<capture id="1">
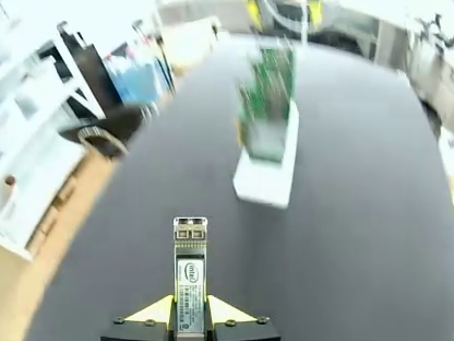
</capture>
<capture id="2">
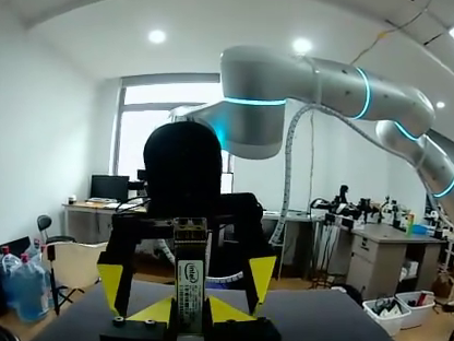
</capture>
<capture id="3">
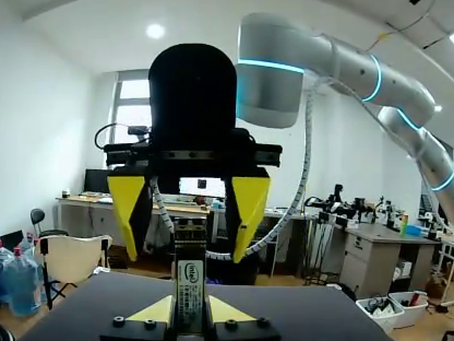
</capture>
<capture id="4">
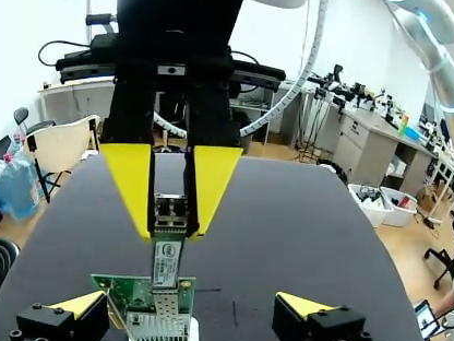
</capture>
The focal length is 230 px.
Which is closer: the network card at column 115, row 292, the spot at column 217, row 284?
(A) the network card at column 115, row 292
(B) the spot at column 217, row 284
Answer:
A
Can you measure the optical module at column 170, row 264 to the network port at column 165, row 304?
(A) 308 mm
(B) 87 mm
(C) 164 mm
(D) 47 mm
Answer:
D
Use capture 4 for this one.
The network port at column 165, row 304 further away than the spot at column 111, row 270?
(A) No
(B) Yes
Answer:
A
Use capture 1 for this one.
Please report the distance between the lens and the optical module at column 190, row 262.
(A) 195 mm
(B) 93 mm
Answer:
B
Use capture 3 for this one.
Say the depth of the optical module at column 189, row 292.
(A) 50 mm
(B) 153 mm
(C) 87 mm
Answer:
C
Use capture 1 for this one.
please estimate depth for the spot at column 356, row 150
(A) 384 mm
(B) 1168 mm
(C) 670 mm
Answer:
A
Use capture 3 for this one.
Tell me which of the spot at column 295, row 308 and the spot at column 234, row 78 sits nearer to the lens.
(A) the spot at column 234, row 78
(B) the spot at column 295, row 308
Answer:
A
